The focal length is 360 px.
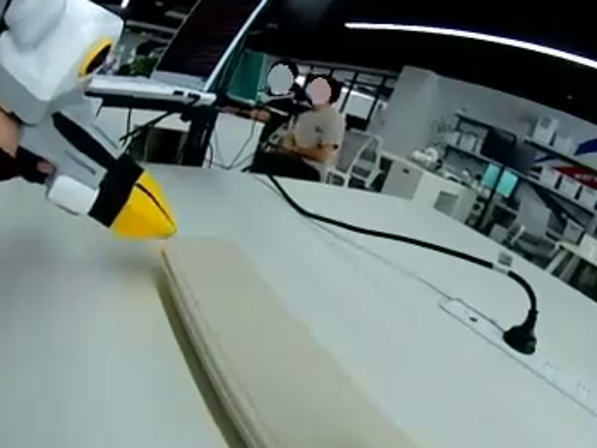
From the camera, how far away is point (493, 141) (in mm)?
3345

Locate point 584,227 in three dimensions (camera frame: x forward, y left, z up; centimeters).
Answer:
(348.9, -348.7, 10.7)

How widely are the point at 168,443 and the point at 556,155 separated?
17.185ft

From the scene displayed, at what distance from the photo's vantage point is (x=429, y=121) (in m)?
5.079

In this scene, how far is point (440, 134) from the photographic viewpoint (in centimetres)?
497.5

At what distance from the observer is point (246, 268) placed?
0.771ft

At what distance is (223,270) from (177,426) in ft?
0.352

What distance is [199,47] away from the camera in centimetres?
57.9

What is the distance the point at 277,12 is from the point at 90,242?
176.0 cm

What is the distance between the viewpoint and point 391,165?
3360 millimetres

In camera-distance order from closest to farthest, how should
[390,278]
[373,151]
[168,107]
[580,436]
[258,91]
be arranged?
[580,436] < [390,278] < [168,107] < [258,91] < [373,151]

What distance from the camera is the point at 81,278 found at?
21.5cm

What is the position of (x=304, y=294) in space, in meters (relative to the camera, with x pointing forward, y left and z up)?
(0.284, -0.004, -0.055)

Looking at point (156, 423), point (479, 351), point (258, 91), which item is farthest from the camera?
point (258, 91)

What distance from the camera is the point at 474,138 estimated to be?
14.938ft

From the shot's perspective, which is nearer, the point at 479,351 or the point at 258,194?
the point at 479,351

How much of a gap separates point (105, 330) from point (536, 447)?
0.884 feet

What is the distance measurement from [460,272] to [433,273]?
3.00 inches

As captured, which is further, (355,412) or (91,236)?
(91,236)

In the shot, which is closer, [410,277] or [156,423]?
[156,423]

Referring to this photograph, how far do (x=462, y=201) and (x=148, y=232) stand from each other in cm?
376.2

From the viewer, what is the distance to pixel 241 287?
0.211 metres

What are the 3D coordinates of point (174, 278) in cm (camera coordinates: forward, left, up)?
(20.7, 7.6, -2.9)
